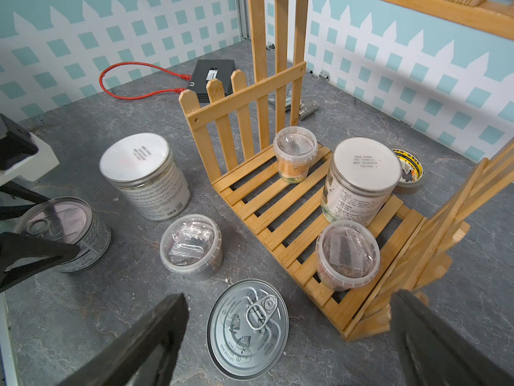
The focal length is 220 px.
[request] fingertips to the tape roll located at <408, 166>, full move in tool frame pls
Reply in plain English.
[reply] Measured from the fingertips in the gripper frame, the tape roll located at <408, 166> lies 23.3 cm right, 6.8 cm down and 33.6 cm forward.
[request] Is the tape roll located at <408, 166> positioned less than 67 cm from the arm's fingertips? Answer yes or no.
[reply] Yes.
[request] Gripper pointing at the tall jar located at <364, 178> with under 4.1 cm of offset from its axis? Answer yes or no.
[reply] No.
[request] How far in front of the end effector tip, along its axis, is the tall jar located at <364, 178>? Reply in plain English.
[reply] Measured along the approach axis, the fingertips are short of the tall jar located at <364, 178> by 17.3 cm.
